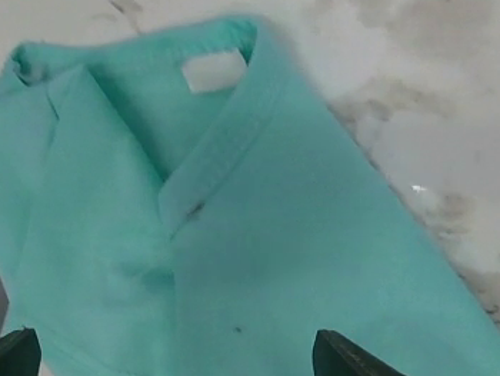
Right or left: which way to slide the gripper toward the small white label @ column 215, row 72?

right

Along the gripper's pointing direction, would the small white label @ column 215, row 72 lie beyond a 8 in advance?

no

